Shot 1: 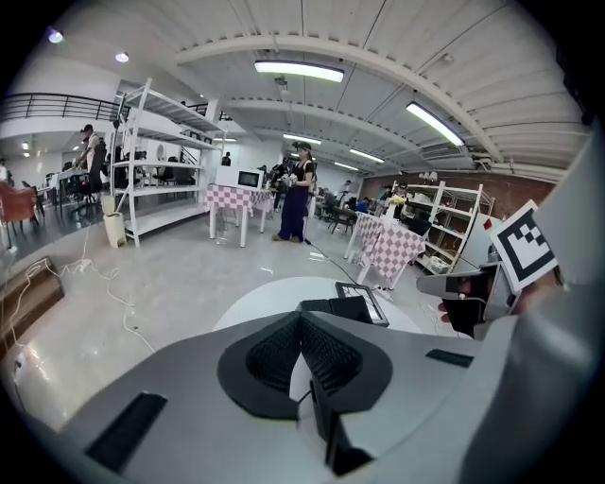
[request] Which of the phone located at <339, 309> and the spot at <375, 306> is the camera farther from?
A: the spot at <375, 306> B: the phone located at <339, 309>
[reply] A
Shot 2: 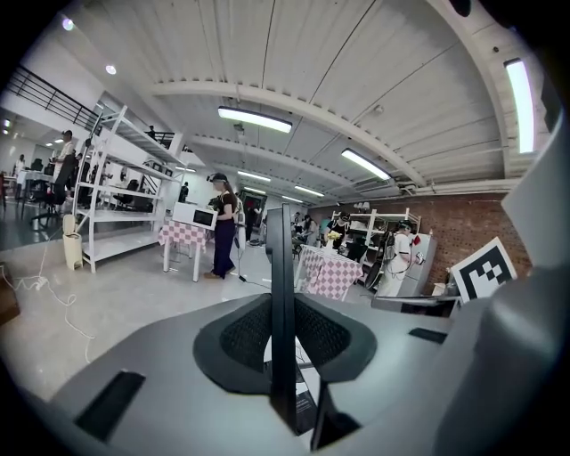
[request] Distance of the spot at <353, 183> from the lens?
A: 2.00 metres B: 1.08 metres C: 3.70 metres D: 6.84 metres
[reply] C
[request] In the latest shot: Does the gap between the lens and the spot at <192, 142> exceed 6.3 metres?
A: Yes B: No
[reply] B
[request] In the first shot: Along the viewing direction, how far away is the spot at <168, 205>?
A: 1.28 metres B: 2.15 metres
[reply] B
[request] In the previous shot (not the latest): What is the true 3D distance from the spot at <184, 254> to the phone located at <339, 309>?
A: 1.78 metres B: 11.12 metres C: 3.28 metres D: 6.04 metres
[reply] A
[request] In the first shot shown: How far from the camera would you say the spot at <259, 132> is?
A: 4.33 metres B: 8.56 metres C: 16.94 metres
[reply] A
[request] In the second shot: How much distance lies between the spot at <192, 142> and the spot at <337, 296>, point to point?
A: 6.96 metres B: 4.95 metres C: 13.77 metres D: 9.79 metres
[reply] B
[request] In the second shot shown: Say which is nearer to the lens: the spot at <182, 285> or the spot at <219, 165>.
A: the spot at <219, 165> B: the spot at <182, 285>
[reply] B
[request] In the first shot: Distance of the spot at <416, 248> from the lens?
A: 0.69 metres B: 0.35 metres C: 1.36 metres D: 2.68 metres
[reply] C
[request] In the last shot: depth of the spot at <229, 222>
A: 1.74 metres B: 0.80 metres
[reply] A
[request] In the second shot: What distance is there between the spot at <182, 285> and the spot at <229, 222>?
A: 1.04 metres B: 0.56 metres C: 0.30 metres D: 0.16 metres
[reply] A
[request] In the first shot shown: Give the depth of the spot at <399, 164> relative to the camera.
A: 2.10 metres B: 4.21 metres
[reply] B
